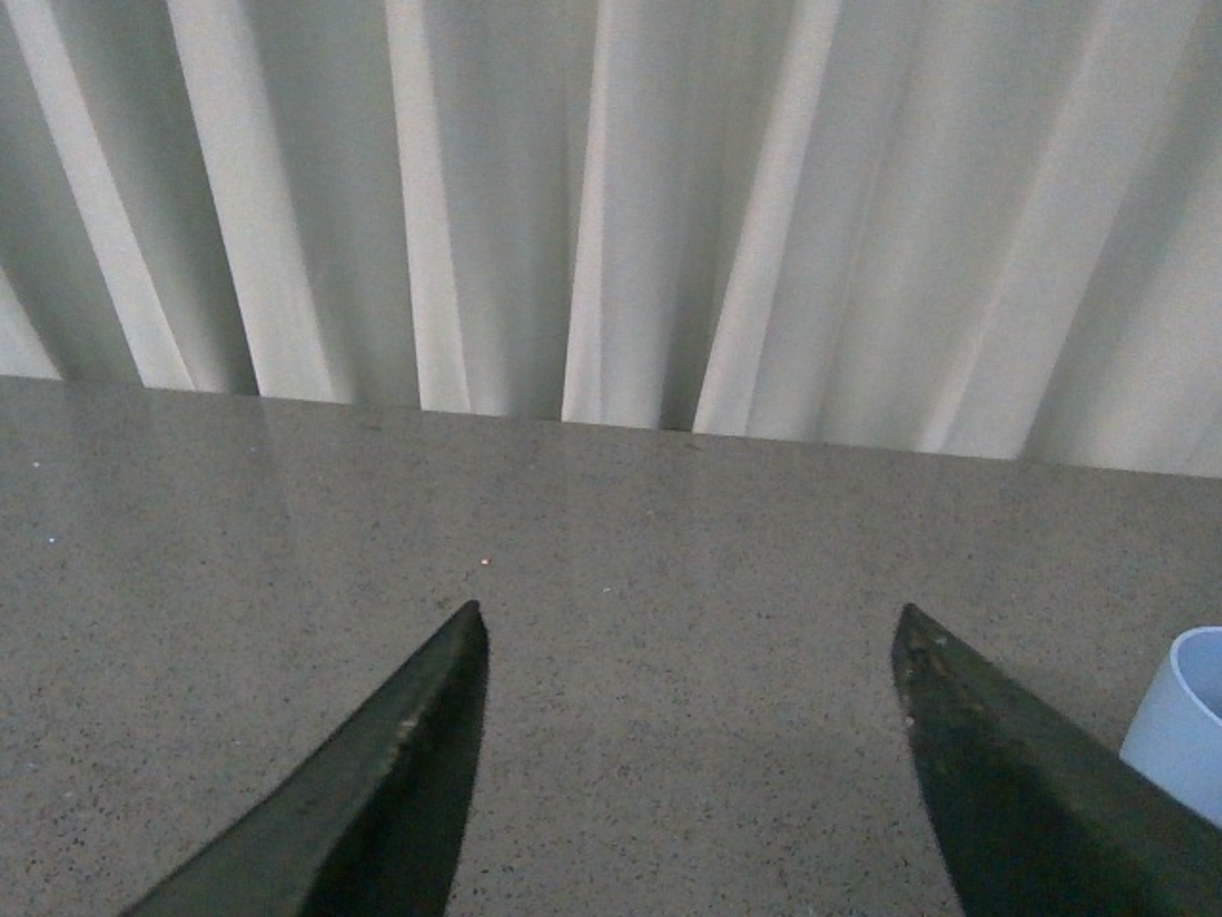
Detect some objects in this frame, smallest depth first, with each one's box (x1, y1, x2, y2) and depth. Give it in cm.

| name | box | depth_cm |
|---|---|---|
| light blue cup | [1121, 627, 1222, 827] | 32.0 |
| white curtain | [0, 0, 1222, 476] | 56.0 |

